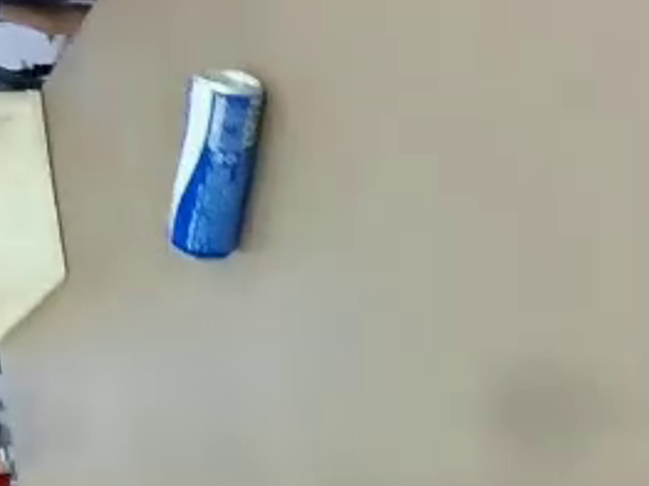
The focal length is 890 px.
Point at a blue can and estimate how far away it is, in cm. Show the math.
Pixel: (226, 97)
Edge pixels: (178, 158), (254, 170)
Apparent size = sqrt((254 - 178)**2 + (170 - 158)**2) = 77 px
Physical size ~ 5.5 cm
Depth = focal length * physical size / apparent size = 890 * 5.5 / 77 = 63.6 cm
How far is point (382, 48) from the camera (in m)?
0.50
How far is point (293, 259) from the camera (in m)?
0.61
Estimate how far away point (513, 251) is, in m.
0.42
